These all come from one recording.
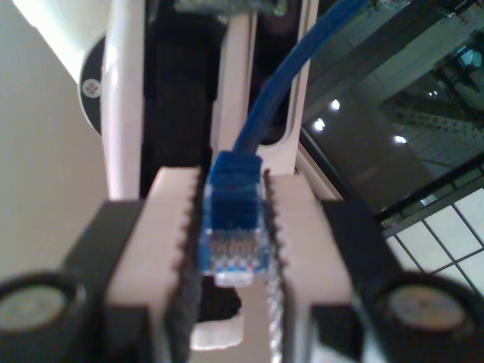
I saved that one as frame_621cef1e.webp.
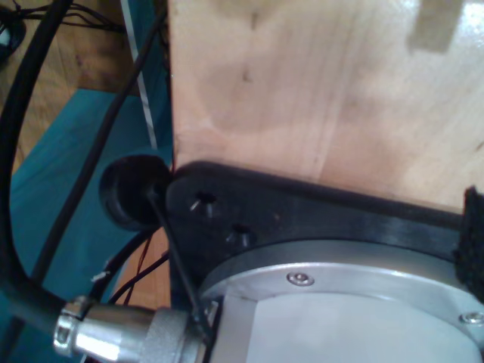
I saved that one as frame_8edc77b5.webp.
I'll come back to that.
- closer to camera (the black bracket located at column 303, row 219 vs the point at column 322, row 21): The point at column 322, row 21
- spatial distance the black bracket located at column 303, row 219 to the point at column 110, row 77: 1.263m
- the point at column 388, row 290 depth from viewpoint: 0.142m
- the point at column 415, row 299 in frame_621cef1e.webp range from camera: 0.072m
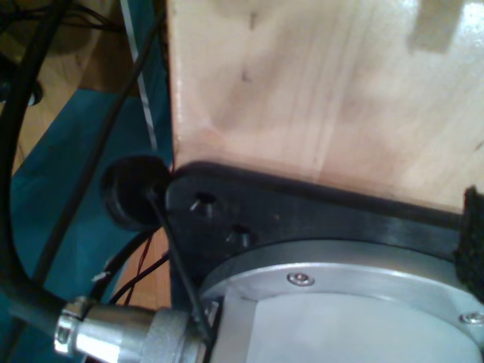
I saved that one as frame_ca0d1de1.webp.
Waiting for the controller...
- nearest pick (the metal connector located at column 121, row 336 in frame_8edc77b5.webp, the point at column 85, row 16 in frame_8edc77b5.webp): The metal connector located at column 121, row 336 in frame_8edc77b5.webp
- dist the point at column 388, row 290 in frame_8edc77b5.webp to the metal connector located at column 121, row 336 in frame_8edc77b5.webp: 0.089m
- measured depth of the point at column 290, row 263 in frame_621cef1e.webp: 0.084m
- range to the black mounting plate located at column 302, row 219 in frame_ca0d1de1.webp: 0.140m
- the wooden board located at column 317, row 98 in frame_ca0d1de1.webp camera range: 0.114m
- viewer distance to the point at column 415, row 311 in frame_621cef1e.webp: 0.070m
